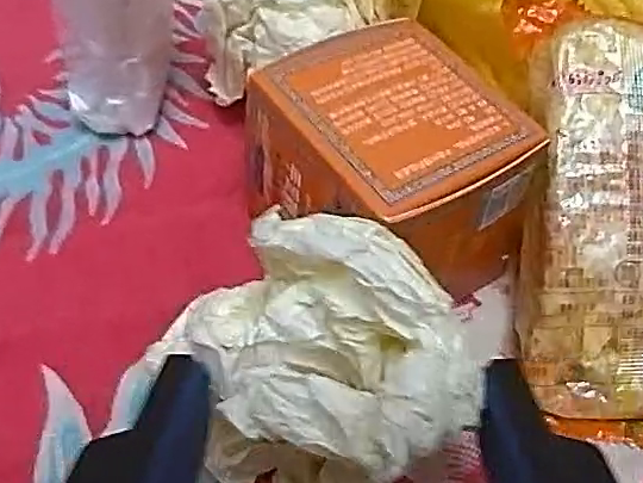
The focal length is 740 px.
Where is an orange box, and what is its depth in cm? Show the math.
Pixel: (375, 119)
Endpoints: (249, 83), (526, 198)
Size in the image = √((526 - 249)² + (198 - 83)²) = 300 px
True size ≈ 6.3 cm
Distance from the camera = focal length · true size / size in the image = 740 · 6.3 / 300 = 15.5 cm
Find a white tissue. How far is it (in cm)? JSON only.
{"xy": [342, 367], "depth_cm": 10.8}
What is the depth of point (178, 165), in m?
0.19
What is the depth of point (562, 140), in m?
0.15
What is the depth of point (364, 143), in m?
0.14
